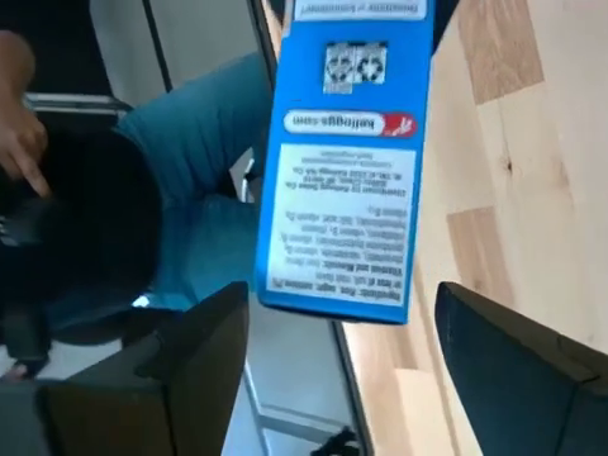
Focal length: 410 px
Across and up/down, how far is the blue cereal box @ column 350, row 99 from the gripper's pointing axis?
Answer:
Go 0.001m right and 0.050m up.
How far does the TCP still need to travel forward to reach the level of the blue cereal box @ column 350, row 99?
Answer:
0.018m from the fingertips.
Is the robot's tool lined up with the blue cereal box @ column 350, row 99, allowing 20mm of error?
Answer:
no
